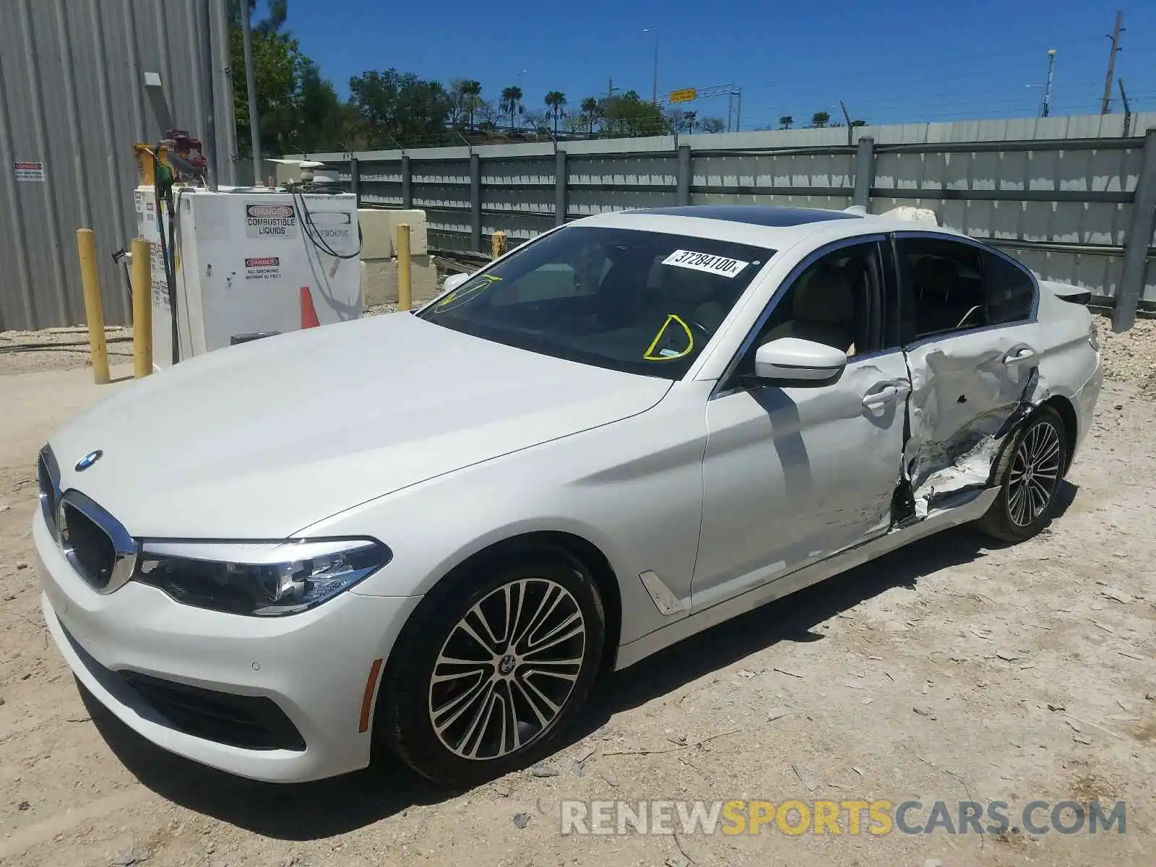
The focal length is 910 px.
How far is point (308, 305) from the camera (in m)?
7.969
